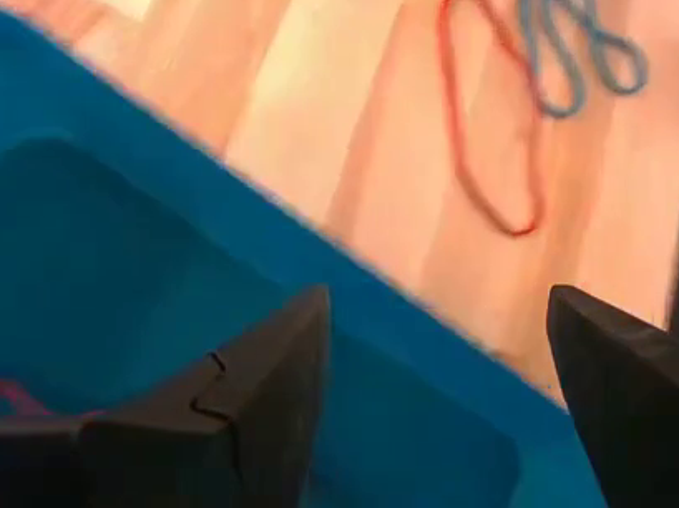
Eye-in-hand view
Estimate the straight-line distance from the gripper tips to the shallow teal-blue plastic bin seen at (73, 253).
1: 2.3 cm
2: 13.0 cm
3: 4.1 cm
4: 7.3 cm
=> 2
